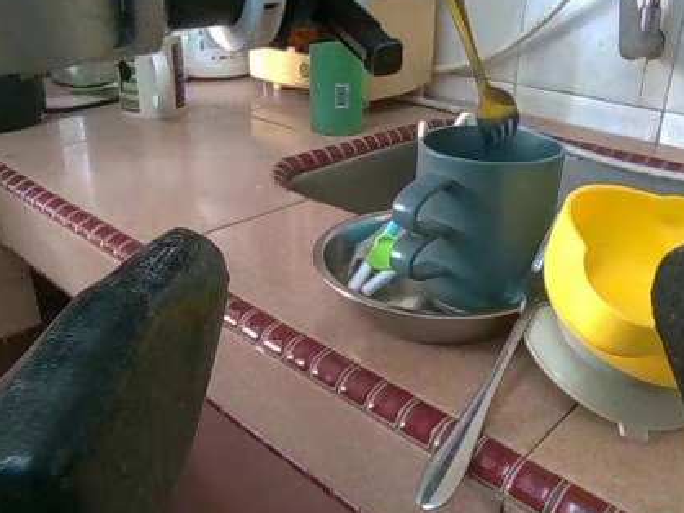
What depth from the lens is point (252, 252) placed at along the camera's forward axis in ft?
1.477

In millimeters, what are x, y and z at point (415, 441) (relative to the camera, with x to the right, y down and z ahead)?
(33, 82, 293)

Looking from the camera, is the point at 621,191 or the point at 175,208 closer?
the point at 621,191

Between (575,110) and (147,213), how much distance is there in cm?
52.5

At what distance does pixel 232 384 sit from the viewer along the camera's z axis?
395 mm

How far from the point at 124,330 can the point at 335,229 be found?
34.7cm

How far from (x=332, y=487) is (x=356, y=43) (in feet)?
0.775

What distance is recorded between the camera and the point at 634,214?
1.061ft

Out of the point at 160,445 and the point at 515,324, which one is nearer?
the point at 160,445

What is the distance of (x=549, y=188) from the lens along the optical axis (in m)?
0.336

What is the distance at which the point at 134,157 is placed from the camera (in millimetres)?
646

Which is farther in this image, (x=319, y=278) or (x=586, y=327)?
(x=319, y=278)

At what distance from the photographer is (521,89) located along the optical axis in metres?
0.818

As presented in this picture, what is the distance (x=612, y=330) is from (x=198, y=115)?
0.652 meters

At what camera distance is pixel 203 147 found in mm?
676

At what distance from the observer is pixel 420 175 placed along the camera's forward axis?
350 millimetres

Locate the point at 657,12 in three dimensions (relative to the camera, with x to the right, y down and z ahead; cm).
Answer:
(32.5, -25.2, 64.9)
